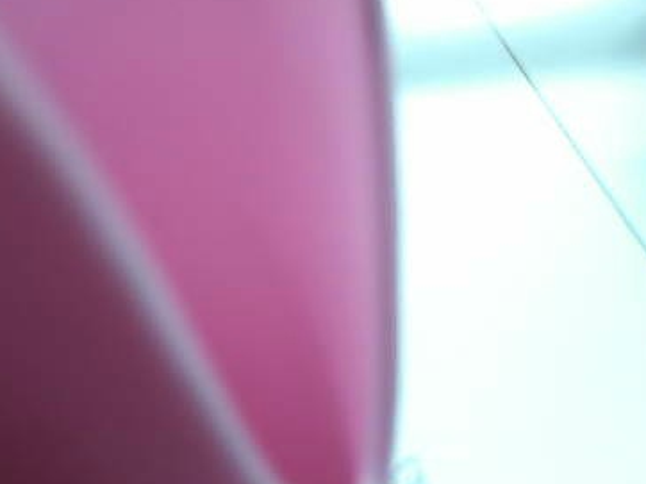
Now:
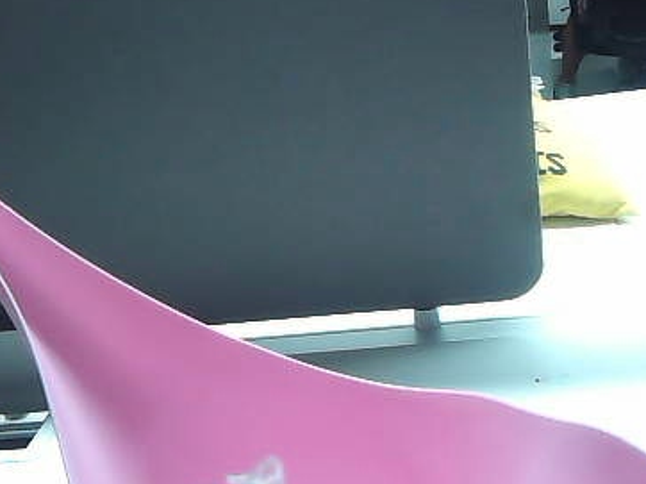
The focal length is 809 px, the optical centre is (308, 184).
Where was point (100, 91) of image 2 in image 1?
out of view
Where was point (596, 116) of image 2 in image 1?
out of view
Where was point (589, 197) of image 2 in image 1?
out of view
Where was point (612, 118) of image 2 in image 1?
out of view
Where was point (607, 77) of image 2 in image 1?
out of view
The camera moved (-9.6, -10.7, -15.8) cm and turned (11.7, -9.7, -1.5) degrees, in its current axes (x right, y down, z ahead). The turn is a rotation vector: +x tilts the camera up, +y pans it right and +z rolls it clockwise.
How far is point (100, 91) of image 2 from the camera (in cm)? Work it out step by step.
Match in image 1: out of view, so can't triangulate
Estimated depth ≈ 67.9 cm
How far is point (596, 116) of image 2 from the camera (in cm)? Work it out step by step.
Match in image 1: out of view, so can't triangulate
Estimated depth ≈ 122.7 cm
